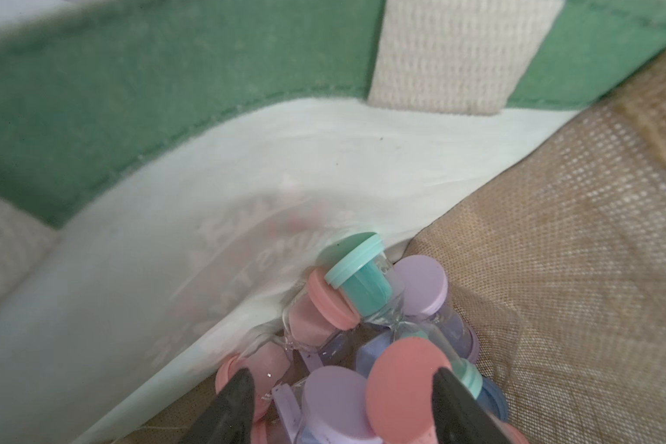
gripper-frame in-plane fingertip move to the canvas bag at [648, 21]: Right: 3 inches, up: 4 inches.
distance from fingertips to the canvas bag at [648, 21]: 5 inches.
